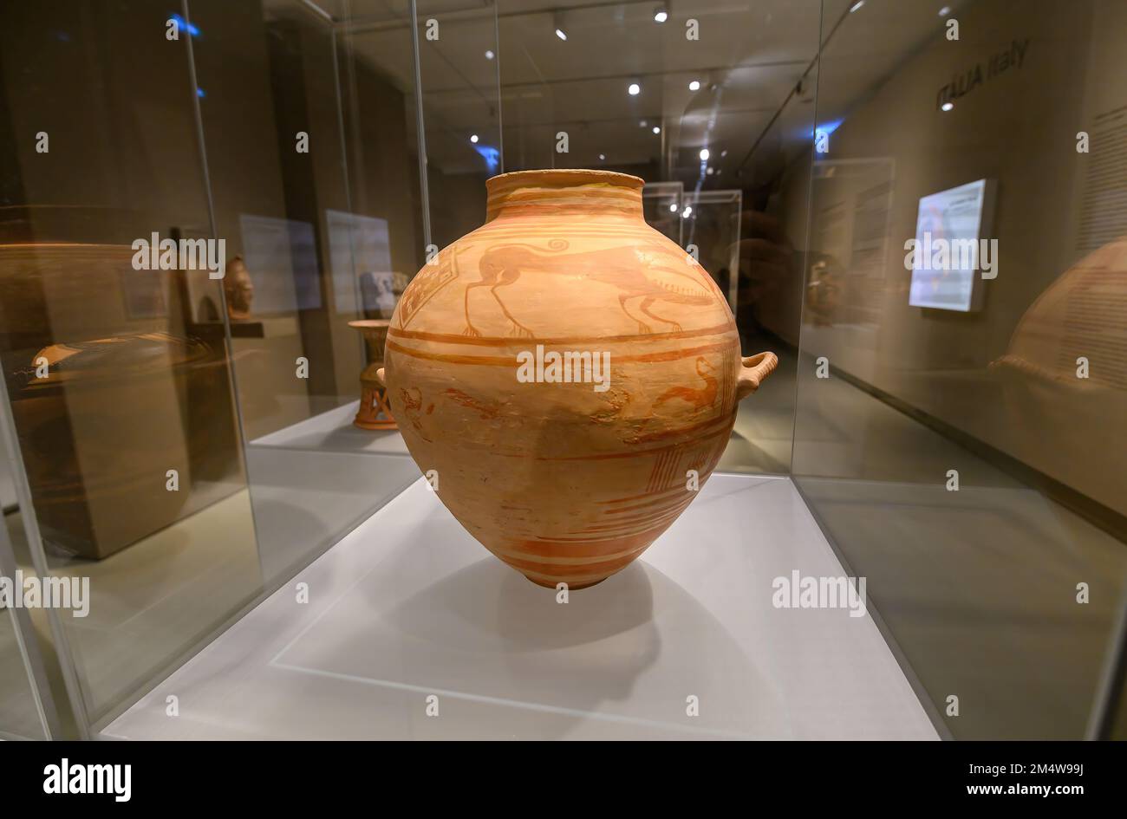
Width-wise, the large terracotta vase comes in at 435 mm.
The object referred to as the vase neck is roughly 185 mm long.
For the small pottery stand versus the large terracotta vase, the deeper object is the small pottery stand.
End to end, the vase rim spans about 190 mm.
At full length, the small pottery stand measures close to 267 mm.
